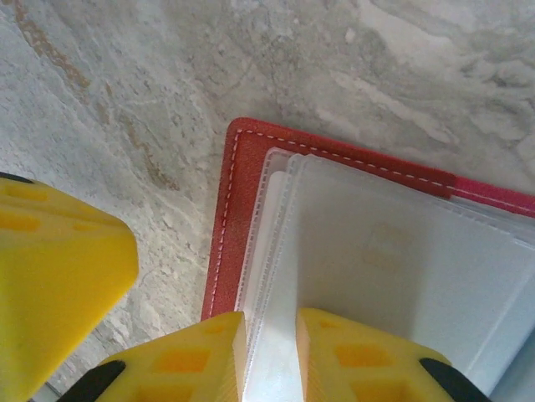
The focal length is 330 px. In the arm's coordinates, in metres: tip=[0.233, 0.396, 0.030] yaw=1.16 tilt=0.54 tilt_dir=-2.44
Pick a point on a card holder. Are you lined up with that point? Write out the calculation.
Card holder: pixel (227, 218)
Going straight down, the gripper lands at: (279, 316)
Error right in the image: about -0.019 m
Error up in the image: about 0.029 m
Image right, in the arm's axes = (cos(yaw), sin(yaw)) = (cos(1.16), sin(1.16)) = (0.399, 0.917)
Image up, in the arm's axes = (-sin(yaw), cos(yaw)) = (-0.917, 0.399)
Move = error right * image right + error up * image up = -0.019 * (0.399, 0.917) + 0.029 * (-0.917, 0.399) = (-0.034, -0.006) m
New position = tip + move = (0.233, 0.396) + (-0.034, -0.006) = (0.199, 0.390) m
Length of the move = sqrt((-0.034)^2 + (-0.006)^2) = 0.035 m
Lined up (within 0.02 m)? 0.035 >= 0.02, so no
